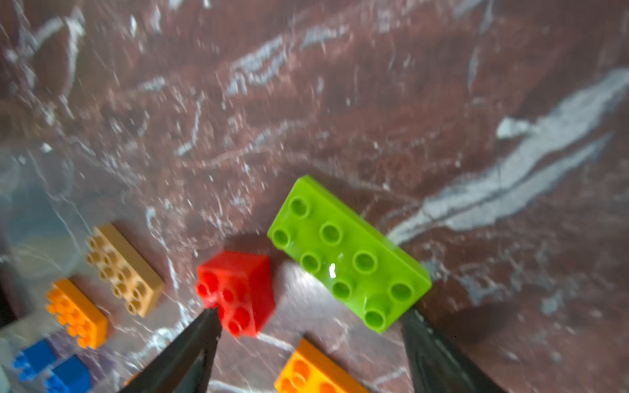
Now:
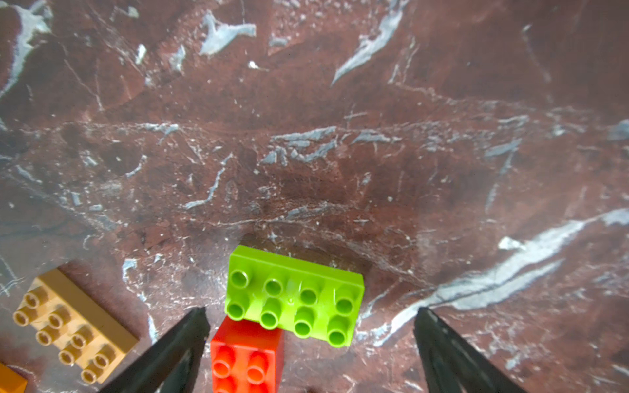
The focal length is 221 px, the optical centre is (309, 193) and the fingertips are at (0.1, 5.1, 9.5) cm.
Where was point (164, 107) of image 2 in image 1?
[153, 67]
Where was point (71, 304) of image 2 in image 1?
[117, 249]
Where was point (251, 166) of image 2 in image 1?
[219, 102]
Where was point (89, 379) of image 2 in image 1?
[131, 311]
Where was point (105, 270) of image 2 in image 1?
[137, 220]
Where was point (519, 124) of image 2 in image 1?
out of view
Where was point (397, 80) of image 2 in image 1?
out of view
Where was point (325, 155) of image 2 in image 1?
[277, 71]
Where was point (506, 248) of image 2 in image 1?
[508, 135]
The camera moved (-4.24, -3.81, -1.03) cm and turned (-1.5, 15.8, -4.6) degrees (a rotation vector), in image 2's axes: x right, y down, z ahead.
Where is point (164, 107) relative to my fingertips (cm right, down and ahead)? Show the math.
In image 1: (153, 67)
Lens distortion: small
Corrected for the turn = (153, 67) rotated by (1.5, -15.8, 4.6) degrees = (47, 2)
Shift in x = 47 − 164 = -117 px
Pixels from centre = 47 − 309 = -262 px
Depth = (focal length × move right − pixels from centre × move ahead) / shift = (221 × (-4.24) − (-262) × (-1.03)) / (-117) = (-937.04 − 269.86) / (-117) = -1206.9 / (-117) = 10.3 cm
Right of the camera ≈ -6.7 cm
Down from the camera ≈ -3.7 cm
From the fingertips = (right, down, depth) − fingertips = (-6.7, -3.7, 10.3) − (0.1, 5.1, 9.5) = (-6.8, -8.8, 0.8) cm
Is that point where the fingertips would close? no
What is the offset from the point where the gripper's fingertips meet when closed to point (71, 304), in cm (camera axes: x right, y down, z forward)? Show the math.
In image 1: (117, 249)
Lens distortion: small
Corrected for the turn = (117, 249) rotated by (1.5, -15.8, 4.6) degrees = (-32, 239)
Shift in x = -32 − 71 = -103 px
Pixels from centre = -32 − 309 = -341 px
Depth = (focal length × move right − pixels from centre × move ahead) / shift = (221 × (-4.24) − (-341) × (-1.03)) / (-103) = (-937.04 − 351.23) / (-103) = -1288.27 / (-103) = 12.5 cm
Right of the camera ≈ -13.5 cm
Down from the camera ≈ 5.9 cm
From the fingertips = (right, down, depth) − fingertips = (-13.5, 5.9, 12.5) − (0.1, 5.1, 9.5) = (-13.6, 0.8, 3.0) cm
Is that point where the fingertips would close? no
